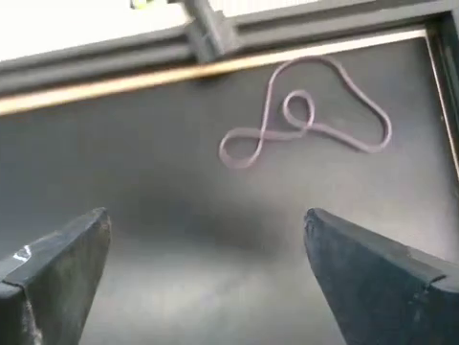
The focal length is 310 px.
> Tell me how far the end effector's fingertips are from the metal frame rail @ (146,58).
12.2 cm
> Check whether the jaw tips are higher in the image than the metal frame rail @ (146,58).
no
